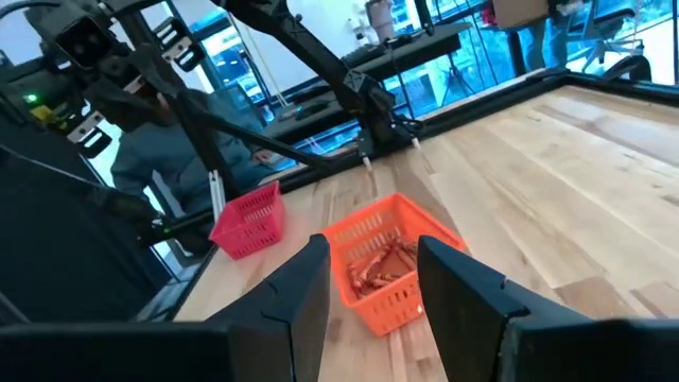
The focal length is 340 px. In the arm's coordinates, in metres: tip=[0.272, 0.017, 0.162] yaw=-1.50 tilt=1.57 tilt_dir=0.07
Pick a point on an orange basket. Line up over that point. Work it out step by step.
Orange basket: pixel (393, 218)
Spot straight below the gripper: below the picture
Gap right in the picture ≈ -0.004 m
Gap up in the picture ≈ 0.287 m
Picture right, in the arm's axes = (cos(yaw), sin(yaw)) = (cos(-1.50), sin(-1.50)) = (0.071, -0.997)
Picture up, in the arm's axes = (-sin(yaw), cos(yaw)) = (0.997, 0.071)
Move = gap right × picture right + gap up × picture up = -0.004 × (0.071, -0.997) + 0.287 × (0.997, 0.071) = (0.286, 0.024) m
Target = tip + move = (0.272, 0.017) + (0.286, 0.024) = (0.558, 0.041) m
Length of the move = √(0.286² + 0.024²) = 0.287 m
Lined up to begin with (within 0.02 m)? 0.287 ≥ 0.02, so no
